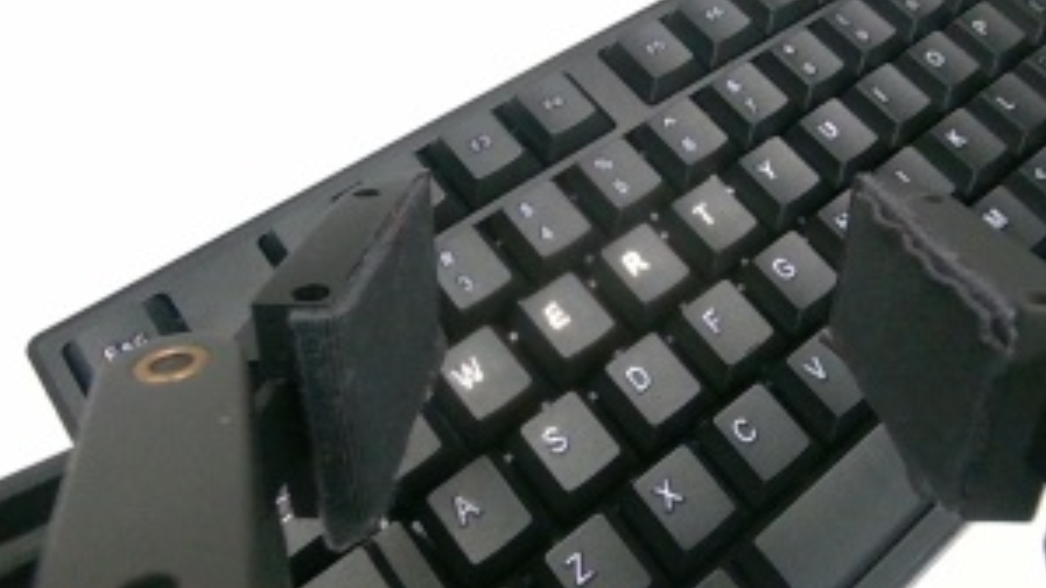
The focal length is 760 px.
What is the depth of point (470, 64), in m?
0.195
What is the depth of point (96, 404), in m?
0.069
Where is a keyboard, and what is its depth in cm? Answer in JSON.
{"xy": [1033, 47], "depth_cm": 19.2}
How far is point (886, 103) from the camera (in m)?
0.173
